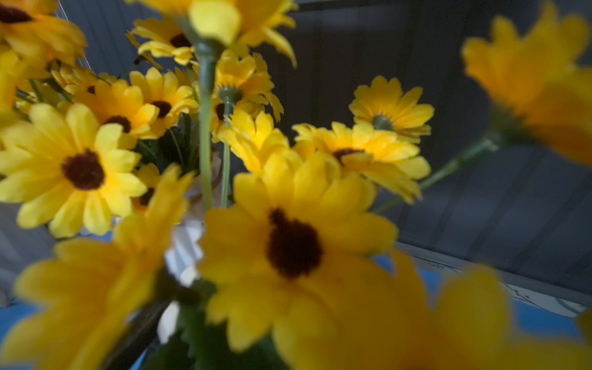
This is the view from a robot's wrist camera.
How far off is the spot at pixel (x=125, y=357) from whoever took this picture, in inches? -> 2.4 inches
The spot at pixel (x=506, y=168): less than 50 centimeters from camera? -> yes
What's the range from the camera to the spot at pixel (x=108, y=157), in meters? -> 0.117 meters
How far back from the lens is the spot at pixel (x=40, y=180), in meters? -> 0.110 meters
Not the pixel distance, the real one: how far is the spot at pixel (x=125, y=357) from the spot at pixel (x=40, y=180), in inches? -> 4.3 inches
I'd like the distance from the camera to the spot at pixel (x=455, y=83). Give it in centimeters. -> 25.9 centimeters
